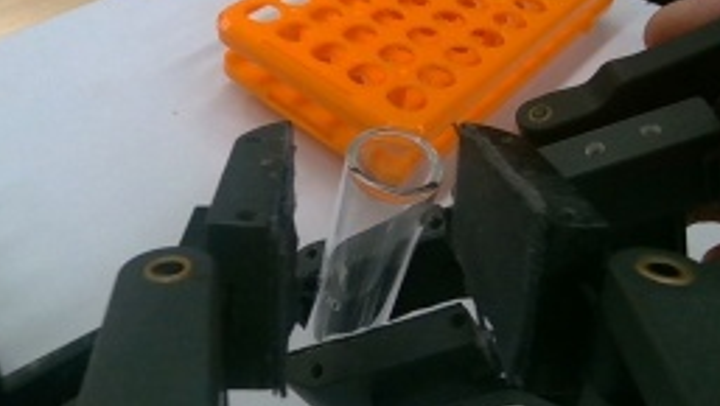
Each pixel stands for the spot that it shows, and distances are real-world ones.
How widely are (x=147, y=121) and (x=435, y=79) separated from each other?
147mm

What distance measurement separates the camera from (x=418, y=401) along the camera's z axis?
0.10 m

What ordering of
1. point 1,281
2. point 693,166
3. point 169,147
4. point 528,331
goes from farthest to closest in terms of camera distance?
point 169,147 > point 1,281 > point 693,166 > point 528,331

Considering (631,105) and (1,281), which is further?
(1,281)

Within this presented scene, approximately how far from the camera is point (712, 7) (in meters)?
0.14

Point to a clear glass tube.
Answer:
[374, 239]

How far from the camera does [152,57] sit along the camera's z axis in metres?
0.34

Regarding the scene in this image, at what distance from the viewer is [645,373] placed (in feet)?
0.20

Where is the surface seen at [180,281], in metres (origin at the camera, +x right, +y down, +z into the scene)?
(-0.022, 0.009, 0.072)

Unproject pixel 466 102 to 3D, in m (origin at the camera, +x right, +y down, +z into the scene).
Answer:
(0.048, -0.046, 0.279)

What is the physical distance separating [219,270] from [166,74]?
0.28 metres

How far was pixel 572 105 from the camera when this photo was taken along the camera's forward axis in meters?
0.13

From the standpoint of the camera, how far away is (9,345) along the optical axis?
0.721 feet

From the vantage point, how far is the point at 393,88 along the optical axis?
0.880ft

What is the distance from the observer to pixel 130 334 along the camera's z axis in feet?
0.21

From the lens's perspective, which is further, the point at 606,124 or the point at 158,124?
the point at 158,124

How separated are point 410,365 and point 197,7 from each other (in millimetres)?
340

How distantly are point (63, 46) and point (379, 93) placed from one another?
7.91 inches
